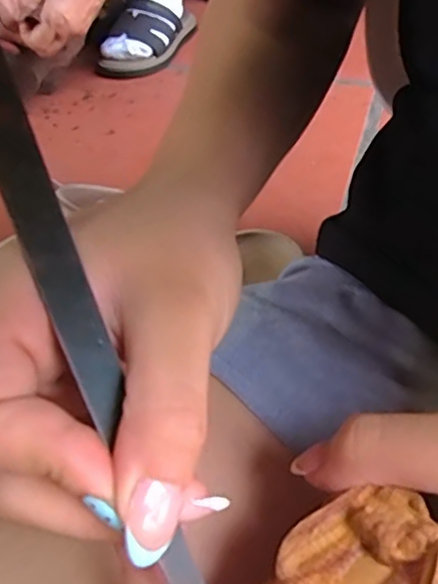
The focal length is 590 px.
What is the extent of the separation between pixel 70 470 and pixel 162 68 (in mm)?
814

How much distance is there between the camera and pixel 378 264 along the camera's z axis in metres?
0.305

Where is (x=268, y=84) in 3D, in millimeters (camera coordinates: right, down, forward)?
(23, -99, 269)

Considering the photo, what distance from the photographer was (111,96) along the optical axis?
788 millimetres

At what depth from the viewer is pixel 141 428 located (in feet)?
0.471

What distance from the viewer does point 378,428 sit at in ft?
0.562

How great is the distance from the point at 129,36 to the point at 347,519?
81.1cm

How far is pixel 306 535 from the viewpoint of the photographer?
0.558 feet

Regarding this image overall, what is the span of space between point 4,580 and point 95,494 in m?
0.075

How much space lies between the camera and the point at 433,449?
0.164 meters

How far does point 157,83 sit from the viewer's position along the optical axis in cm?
82.6

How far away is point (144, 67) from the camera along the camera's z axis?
0.854 meters

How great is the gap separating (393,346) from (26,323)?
16.4 centimetres

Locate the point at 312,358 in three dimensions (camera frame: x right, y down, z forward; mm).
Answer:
(40, 27, 262)

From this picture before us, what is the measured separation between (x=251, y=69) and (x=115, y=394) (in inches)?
6.79

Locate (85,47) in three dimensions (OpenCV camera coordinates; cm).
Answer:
(-19.6, -36.2, 82.8)

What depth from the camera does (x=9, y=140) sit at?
0.518 feet
